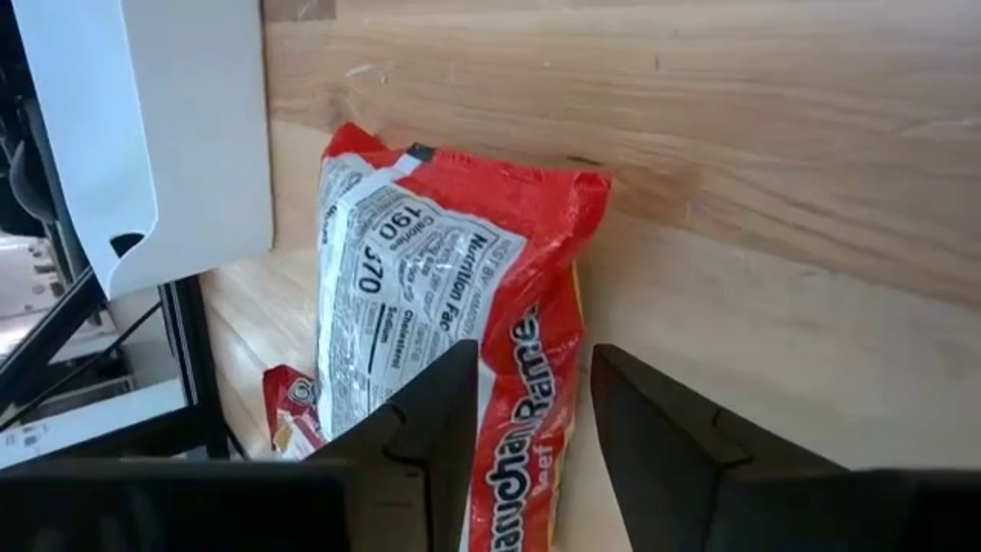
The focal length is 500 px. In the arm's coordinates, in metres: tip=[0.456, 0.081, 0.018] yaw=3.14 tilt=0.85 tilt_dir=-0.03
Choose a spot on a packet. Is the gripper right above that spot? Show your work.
Packet: pixel (429, 262)
Spot straight below the gripper: (550, 357)
Offset right in the picture ≈ -0.028 m
Offset up in the picture ≈ 0.018 m
Picture right, in the arm's axes = (cos(yaw), sin(yaw)) = (cos(3.14), sin(3.14)) = (-1.000, 0.002)
Picture up, in the arm's axes = (-sin(yaw), cos(yaw)) = (-0.002, -1.000)
Move = offset right * picture right + offset up * picture up = -0.028 * (-1.000, 0.002) + 0.018 * (-0.002, -1.000) = (0.028, -0.018) m
Goal = tip + move = (0.456, 0.081) + (0.028, -0.018) = (0.484, 0.063) m
Length of the move = sqrt(0.028^2 + (-0.018)^2) = 0.033 m
Lined up (within 0.02 m)? 0.033 >= 0.02, so no
